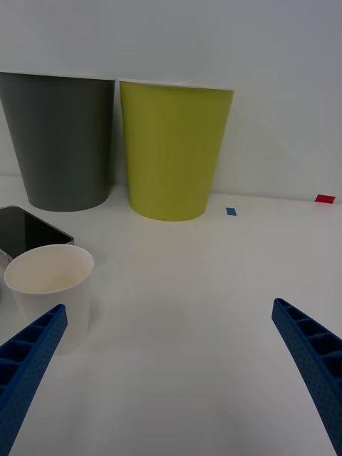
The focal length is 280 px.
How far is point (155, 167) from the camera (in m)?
0.47
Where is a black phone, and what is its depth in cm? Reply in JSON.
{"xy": [18, 231], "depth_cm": 37.3}
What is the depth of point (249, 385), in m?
0.25
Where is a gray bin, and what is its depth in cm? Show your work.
Pixel: (62, 141)
Edge pixels: (51, 210), (57, 77)
Size in pixels = √((57 − 51)² + (210 − 77)²) = 133 px
Physical size ≈ 22.8 cm
Distance from the camera = focal length × physical size / size in pixels = 280 × 22.8 / 133 = 48.0 cm
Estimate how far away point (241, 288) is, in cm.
36.4
